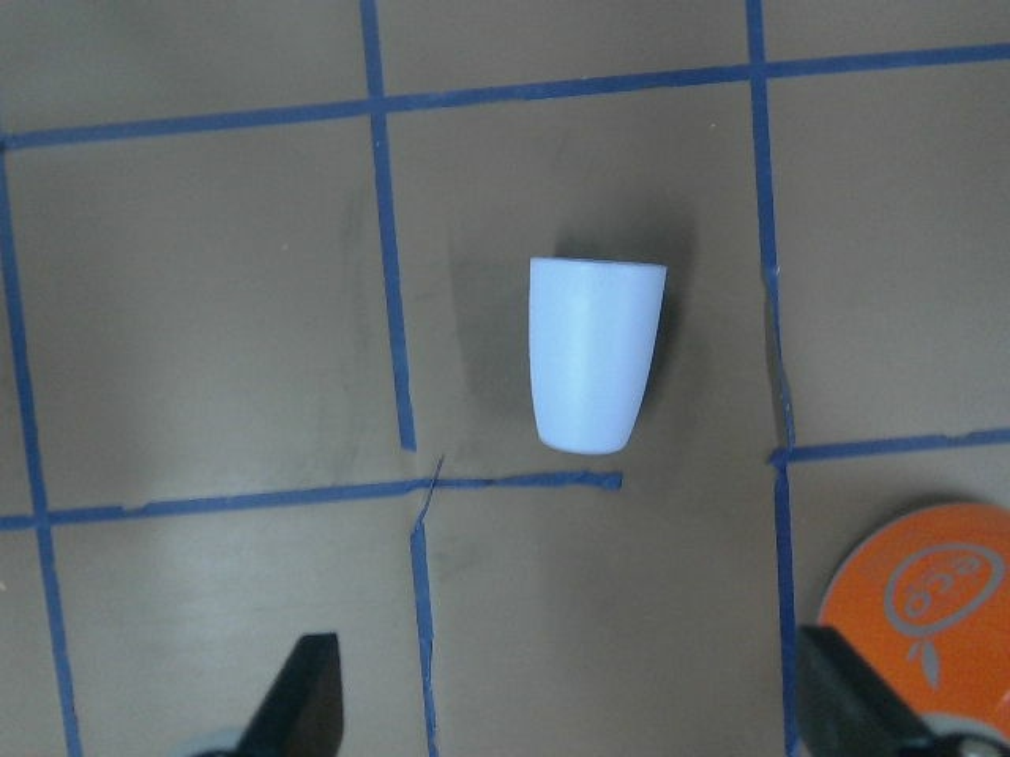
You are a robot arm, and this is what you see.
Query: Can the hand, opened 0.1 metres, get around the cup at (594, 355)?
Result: yep
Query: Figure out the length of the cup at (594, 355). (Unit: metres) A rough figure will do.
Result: Around 0.11 metres long.
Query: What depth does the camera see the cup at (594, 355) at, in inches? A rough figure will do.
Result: The camera is 16 inches from the cup at (594, 355).
